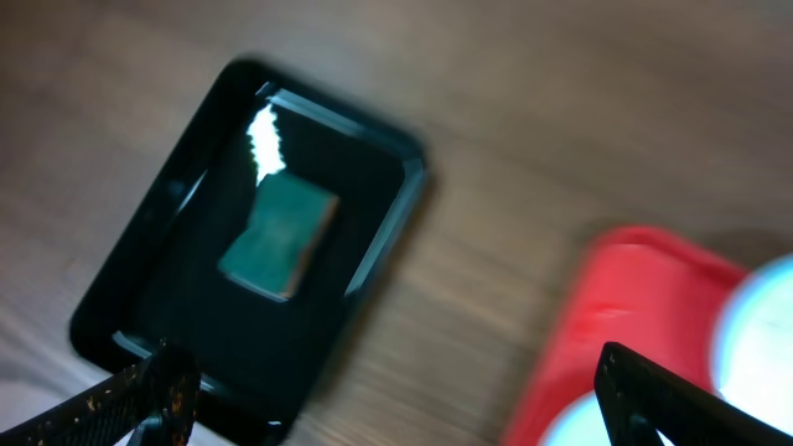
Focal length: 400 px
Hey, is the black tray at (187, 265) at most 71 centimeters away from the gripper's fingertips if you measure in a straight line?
Yep
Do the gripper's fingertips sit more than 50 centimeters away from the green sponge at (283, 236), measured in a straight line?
Nope
